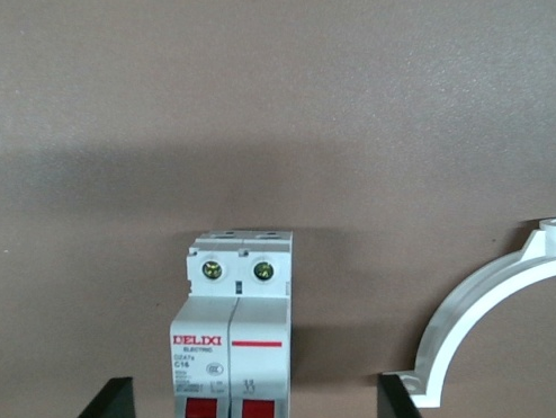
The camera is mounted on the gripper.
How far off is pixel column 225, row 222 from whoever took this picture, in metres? Approx. 0.188 m
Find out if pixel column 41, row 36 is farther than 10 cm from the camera Yes
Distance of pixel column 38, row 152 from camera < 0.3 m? Yes
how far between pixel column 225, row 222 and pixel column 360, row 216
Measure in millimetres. Approx. 58 mm
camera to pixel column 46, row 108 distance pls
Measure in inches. Approx. 7.2 in
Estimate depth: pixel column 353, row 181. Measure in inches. Approx. 7.2 in
